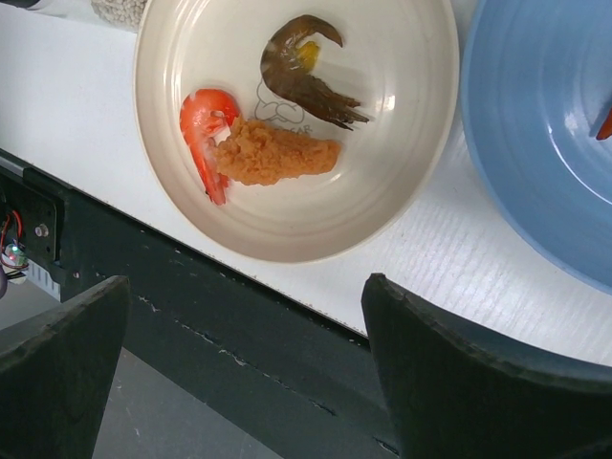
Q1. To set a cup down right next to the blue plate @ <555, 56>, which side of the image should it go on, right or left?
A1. right

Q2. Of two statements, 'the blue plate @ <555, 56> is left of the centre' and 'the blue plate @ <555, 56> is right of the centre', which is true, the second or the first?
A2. the second

